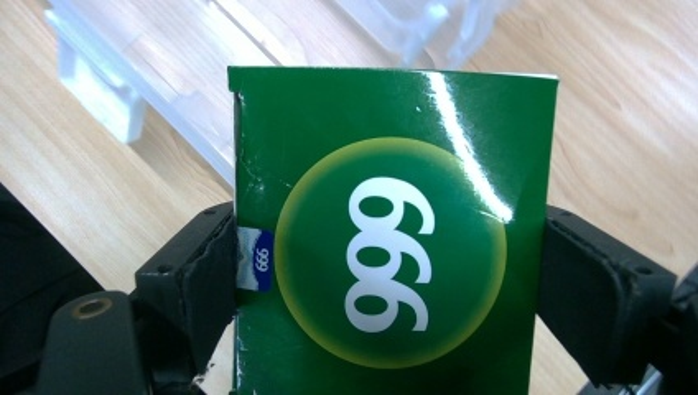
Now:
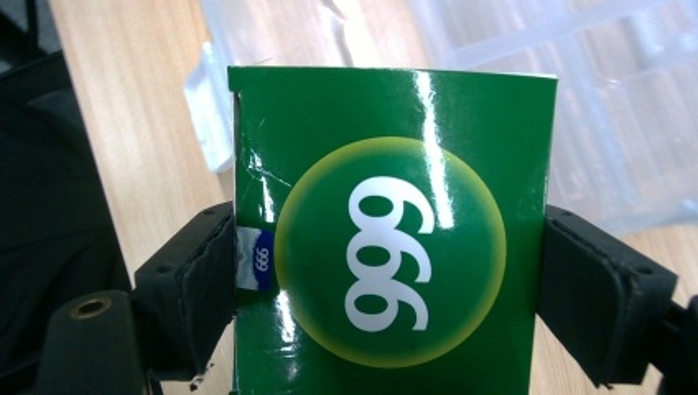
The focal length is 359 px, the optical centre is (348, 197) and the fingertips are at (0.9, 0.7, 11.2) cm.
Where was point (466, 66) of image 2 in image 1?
out of view
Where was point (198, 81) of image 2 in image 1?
[72, 68]
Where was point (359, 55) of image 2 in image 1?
out of view
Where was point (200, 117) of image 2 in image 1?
[90, 100]
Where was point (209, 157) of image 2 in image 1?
[118, 132]
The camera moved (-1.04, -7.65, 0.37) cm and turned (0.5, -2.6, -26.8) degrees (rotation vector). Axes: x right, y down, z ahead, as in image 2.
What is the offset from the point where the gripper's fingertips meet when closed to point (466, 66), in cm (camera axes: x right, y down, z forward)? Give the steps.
Match in image 1: out of view, so can't triangulate
Estimated depth ≈ 30.7 cm
Right of the camera = (x - centre x) · depth / focal length = (466 - 348) · 30.7 / 359 = 10.1 cm
Down from the camera = (y - centre y) · depth / focal length = (66 - 197) · 30.7 / 359 = -11.2 cm
From the fingertips = (right, down, depth) - fingertips = (10.1, -11.2, 30.7) - (0.9, 0.7, 11.2) = (9.2, -11.9, 19.5) cm
Between the fingers? no
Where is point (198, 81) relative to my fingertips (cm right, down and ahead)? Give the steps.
Match in image 1: (72, 68)
Lens distortion: small
With the camera's turn undone = (72, 68) rotated by (-0.5, 2.6, 26.8) degrees = (181, -28)
Disparity in y = -28 - 81 = -109 px
Pixels from centre = -28 - 197 = -225 px
Depth = (focal length · move down - pixels from centre · move ahead) / disparity = (359 · (-7.65) - (-225) · 0.37) / (-109) = (-2746.35 - (-83.25)) / (-109) = -2663.1 / (-109) = 24.4 cm
Right of the camera = (x - centre x) · depth / focal length = (198 - 348) · 24.4 / 359 = -10.2 cm
Down from the camera = (y - centre y) · depth / focal length = (81 - 197) · 24.4 / 359 = -7.9 cm
From the fingertips = (right, down, depth) - fingertips = (-10.2, -7.9, 24.4) - (0.9, 0.7, 11.2) = (-11.1, -8.6, 13.2) cm
Between the fingers? no
